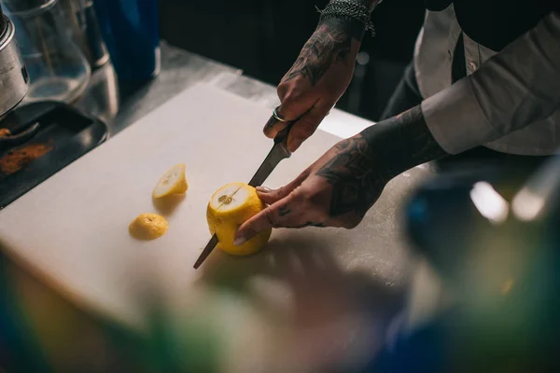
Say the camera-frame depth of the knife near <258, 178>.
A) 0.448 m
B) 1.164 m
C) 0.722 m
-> C
